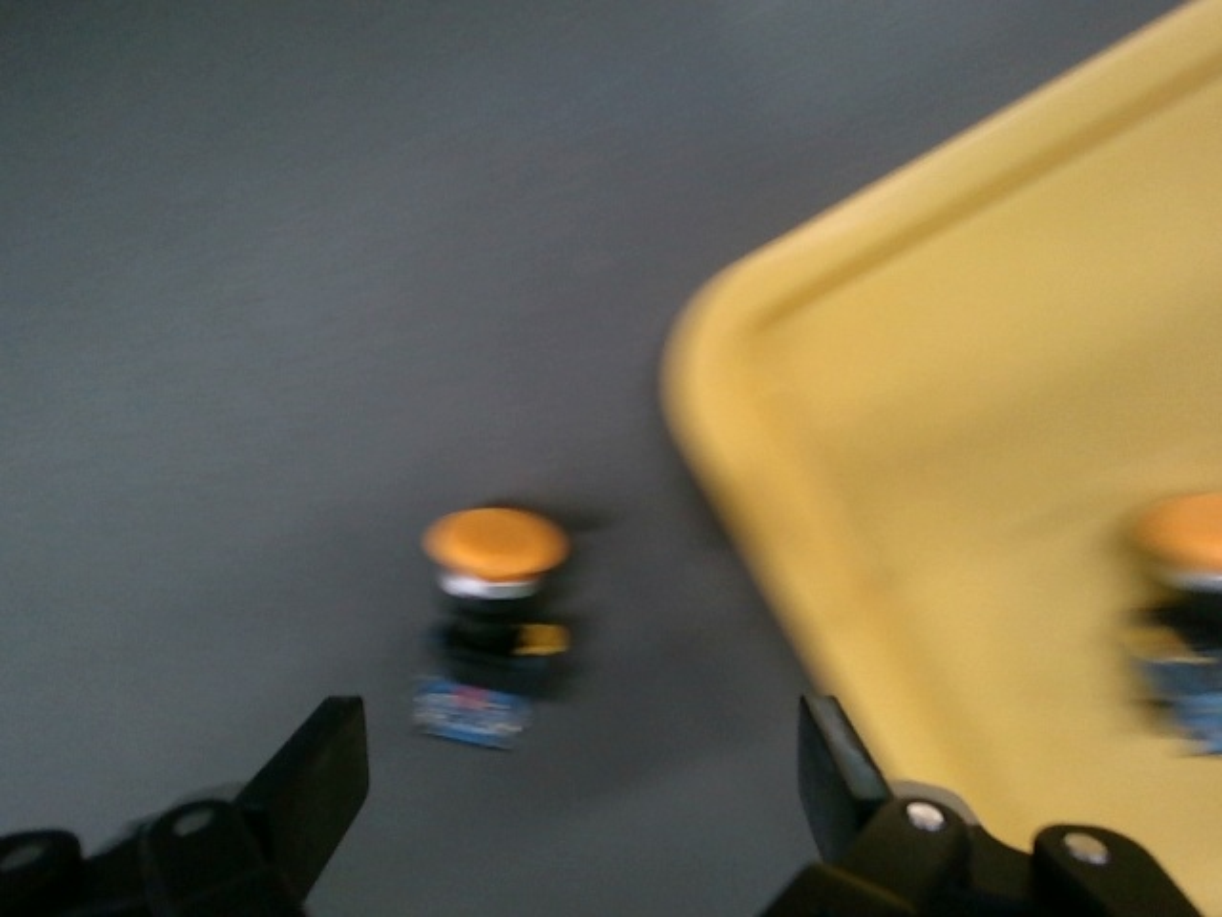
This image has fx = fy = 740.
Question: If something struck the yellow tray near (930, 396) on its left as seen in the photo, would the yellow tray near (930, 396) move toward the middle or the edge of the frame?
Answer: The edge

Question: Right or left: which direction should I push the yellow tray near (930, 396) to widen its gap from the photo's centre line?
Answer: Right

